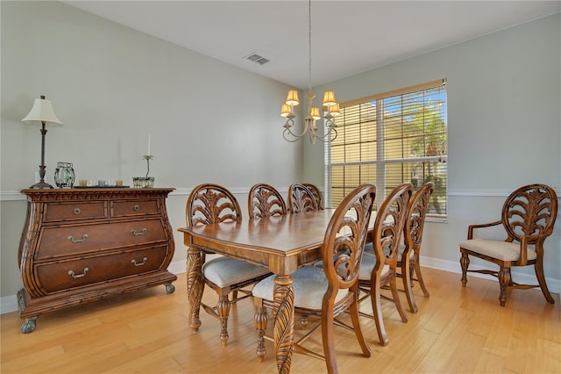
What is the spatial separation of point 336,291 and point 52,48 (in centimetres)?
304

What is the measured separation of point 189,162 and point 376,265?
246 cm

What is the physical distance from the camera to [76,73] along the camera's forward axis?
8.47 feet

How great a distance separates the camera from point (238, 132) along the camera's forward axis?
389 centimetres

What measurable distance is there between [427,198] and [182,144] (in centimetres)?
263

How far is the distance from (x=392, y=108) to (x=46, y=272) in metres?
3.99

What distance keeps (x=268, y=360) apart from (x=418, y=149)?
300 centimetres

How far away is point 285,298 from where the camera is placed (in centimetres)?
133

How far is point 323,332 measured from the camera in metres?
1.41

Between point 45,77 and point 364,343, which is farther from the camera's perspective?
point 45,77

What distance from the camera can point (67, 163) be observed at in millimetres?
2381

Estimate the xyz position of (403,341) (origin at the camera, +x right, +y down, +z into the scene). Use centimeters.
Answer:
(80, 100, 183)

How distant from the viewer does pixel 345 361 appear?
1628 millimetres

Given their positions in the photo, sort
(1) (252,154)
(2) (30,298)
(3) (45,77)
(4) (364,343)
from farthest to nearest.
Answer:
(1) (252,154)
(3) (45,77)
(2) (30,298)
(4) (364,343)

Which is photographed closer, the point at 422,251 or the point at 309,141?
the point at 422,251

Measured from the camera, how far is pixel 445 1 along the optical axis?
2.47m

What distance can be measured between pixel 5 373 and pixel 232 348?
122 cm

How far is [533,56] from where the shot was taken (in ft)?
9.07

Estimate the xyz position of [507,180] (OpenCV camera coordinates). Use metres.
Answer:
(2.34, -0.07, 2.89)

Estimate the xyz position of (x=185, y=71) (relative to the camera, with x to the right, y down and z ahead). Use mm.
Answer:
(-1132, -1372, 3348)

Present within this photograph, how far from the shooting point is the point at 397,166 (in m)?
3.73

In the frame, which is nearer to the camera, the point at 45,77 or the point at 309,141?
the point at 45,77

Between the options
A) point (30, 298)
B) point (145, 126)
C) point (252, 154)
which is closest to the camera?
point (30, 298)
